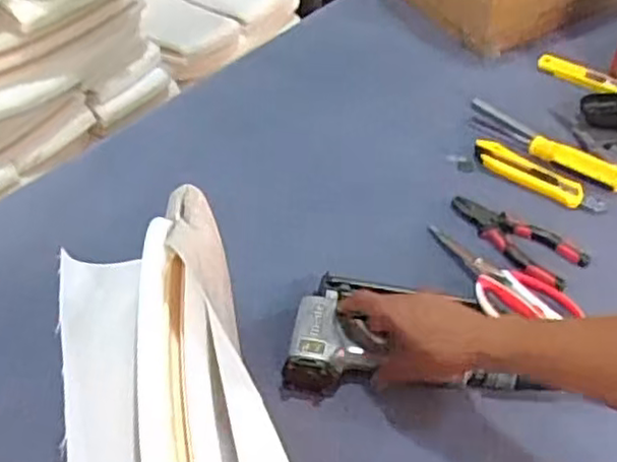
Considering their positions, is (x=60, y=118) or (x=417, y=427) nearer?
(x=417, y=427)

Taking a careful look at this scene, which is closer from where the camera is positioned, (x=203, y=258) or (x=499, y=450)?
(x=203, y=258)

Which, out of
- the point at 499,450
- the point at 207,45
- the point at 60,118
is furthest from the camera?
the point at 207,45

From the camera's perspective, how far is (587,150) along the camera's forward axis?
2.912 feet

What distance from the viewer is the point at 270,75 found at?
94.7 cm

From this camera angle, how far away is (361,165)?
2.810 feet

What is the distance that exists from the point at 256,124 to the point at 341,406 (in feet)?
1.266

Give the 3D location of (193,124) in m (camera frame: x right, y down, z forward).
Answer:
(-0.147, -0.135, 0.899)

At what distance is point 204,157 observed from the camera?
2.942 ft

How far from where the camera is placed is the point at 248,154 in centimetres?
87.6

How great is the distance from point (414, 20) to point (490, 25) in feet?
0.503

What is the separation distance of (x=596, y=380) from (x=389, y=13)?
770mm

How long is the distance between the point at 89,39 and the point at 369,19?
2.062ft

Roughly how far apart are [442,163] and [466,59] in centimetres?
25.9

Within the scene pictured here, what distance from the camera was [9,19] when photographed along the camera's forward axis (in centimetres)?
127.8

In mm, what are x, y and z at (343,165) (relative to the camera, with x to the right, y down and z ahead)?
(40, -77, 848)

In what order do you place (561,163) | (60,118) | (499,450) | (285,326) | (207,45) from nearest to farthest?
(499,450) < (285,326) < (561,163) < (60,118) < (207,45)

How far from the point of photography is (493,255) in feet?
2.570

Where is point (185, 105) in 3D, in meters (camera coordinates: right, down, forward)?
(-0.163, -0.166, 0.934)

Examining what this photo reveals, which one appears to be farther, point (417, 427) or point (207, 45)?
point (207, 45)

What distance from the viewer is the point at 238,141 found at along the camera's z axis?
879mm

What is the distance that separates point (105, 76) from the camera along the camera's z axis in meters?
1.509

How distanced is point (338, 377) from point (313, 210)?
22.0cm
